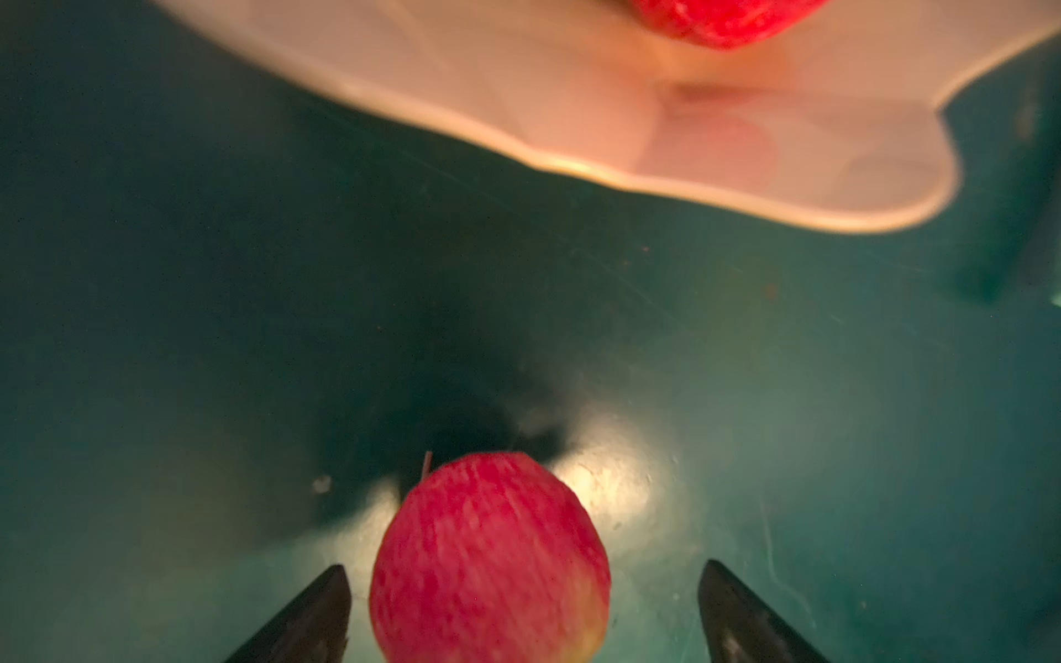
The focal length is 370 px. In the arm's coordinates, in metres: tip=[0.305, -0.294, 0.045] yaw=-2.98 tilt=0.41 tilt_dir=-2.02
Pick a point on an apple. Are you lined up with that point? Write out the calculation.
Apple: at (490, 558)
Spot straight below the gripper: (526, 552)
Offset right in the picture ≈ -0.011 m
Offset up in the picture ≈ 0.008 m
Picture right, in the arm's axes = (cos(yaw), sin(yaw)) = (cos(-2.98), sin(-2.98)) = (-0.987, -0.161)
Picture up, in the arm's axes = (-sin(yaw), cos(yaw)) = (0.161, -0.987)
Move = offset right * picture right + offset up * picture up = -0.011 * (-0.987, -0.161) + 0.008 * (0.161, -0.987) = (0.012, -0.006) m
Goal = tip + move = (0.305, -0.294) + (0.012, -0.006) = (0.317, -0.300) m
Length of the move = sqrt(0.012^2 + (-0.006)^2) = 0.013 m
Lined up (within 0.02 m)? 0.013 < 0.02, so yes
